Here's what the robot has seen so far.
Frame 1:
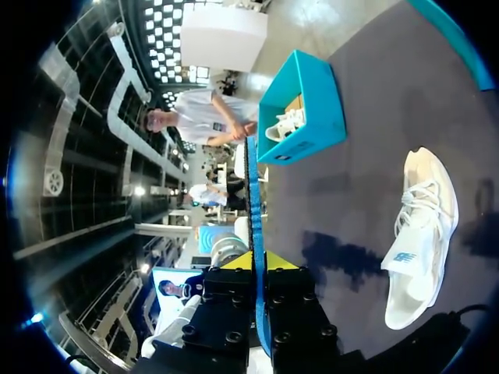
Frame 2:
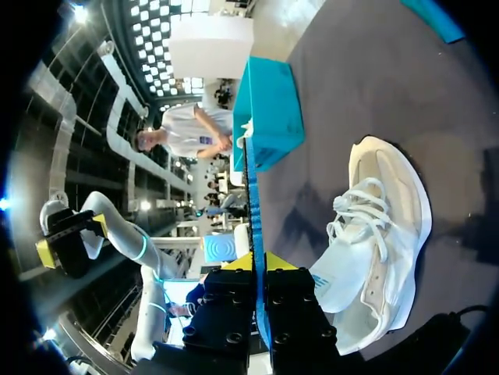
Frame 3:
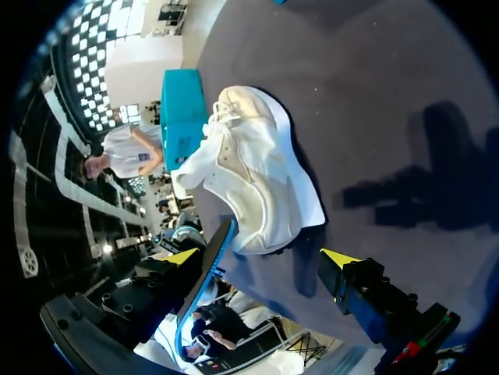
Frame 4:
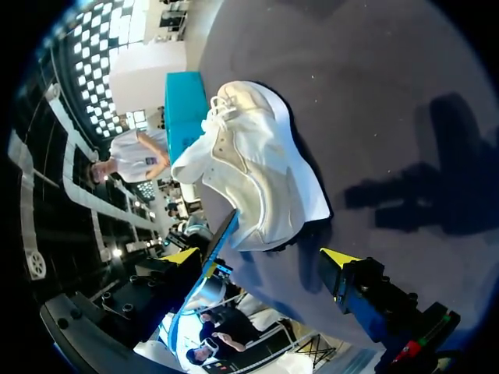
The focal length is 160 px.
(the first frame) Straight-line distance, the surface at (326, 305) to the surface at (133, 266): 6.974 metres.
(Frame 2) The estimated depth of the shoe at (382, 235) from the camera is 0.118 metres.
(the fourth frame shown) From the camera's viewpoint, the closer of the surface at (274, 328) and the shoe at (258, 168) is the shoe at (258, 168).
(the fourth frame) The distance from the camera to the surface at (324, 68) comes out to 0.141 metres.
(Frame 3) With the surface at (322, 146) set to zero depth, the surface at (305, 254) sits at 0.070 metres.
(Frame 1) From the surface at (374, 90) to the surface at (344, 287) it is 0.519 metres.
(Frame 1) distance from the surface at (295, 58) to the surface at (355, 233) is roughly 0.511 metres
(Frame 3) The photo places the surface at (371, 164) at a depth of 0.144 metres.
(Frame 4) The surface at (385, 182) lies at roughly 0.126 metres from the camera.
